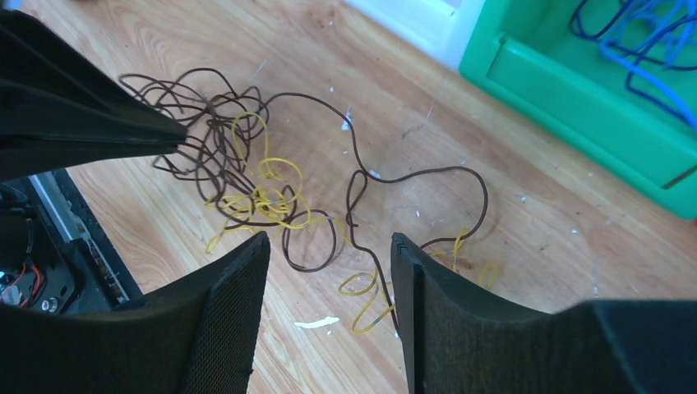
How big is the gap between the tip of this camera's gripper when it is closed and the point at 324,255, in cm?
9.3

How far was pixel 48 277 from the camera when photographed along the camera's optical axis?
0.348 metres

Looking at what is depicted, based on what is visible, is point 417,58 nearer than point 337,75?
Yes

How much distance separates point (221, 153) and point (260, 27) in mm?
106

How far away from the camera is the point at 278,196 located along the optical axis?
25.9cm

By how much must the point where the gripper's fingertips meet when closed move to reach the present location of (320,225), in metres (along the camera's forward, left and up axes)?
(0.094, 0.011, -0.001)

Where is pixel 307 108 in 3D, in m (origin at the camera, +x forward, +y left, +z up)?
(0.257, 0.027, 0.063)

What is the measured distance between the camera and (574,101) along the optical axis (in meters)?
0.153

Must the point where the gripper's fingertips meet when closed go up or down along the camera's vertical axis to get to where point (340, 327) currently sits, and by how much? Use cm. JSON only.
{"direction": "down", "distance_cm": 6.6}

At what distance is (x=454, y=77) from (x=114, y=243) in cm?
32.6

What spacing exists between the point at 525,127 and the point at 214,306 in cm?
18.6

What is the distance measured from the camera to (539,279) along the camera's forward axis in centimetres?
18.7

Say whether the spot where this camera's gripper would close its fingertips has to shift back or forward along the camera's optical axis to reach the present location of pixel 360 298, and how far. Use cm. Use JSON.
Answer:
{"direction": "forward", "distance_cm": 7.7}

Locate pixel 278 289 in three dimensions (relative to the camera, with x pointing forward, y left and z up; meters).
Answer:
(0.251, 0.048, -0.067)

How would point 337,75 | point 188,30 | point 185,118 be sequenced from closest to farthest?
point 337,75
point 185,118
point 188,30

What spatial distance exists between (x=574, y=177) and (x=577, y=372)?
0.589 ft

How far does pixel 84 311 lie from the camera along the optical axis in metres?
0.335

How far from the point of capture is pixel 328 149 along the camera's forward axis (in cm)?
24.7

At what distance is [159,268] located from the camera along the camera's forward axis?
0.301 metres

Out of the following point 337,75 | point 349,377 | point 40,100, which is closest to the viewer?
point 40,100

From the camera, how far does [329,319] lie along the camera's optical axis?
23.3 centimetres

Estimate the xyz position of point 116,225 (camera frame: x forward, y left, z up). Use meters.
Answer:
(0.329, 0.215, -0.029)

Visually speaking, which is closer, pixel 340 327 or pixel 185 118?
pixel 340 327

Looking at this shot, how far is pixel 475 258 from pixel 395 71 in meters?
0.128

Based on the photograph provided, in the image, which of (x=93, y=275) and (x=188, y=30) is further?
(x=93, y=275)

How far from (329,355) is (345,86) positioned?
7.14 inches

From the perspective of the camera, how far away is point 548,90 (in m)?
0.158
